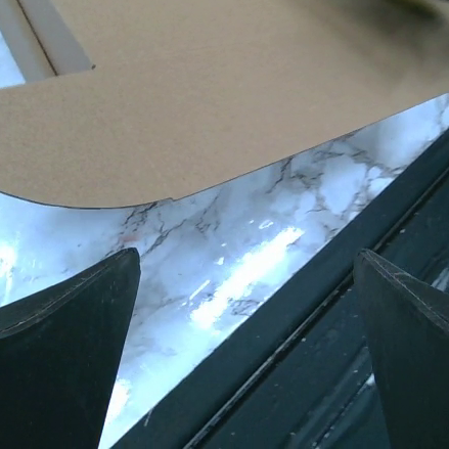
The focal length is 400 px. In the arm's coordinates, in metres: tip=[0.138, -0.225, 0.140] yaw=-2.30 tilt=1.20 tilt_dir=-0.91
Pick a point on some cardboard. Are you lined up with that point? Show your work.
Cardboard: at (204, 70)
Spot straight below the gripper: (168, 286)
Gap right in the image ≈ -0.020 m, after correcting for the viewing angle (in raw pixels, the point is right of the landing spot)
Gap up in the image ≈ 0.073 m
Image right, in the arm's axes = (cos(yaw), sin(yaw)) = (cos(-2.30), sin(-2.30)) = (-0.666, -0.746)
Image up, in the arm's axes = (-sin(yaw), cos(yaw)) = (0.746, -0.666)
Move = gap right × image right + gap up × image up = -0.020 × (-0.666, -0.746) + 0.073 × (0.746, -0.666) = (0.068, -0.034) m
Target = tip + move = (0.138, -0.225) + (0.068, -0.034) = (0.206, -0.259) m
Length of the move = √(0.068² + (-0.034)²) = 0.076 m
Lined up (within 0.02 m)? 0.076 ≥ 0.02, so no
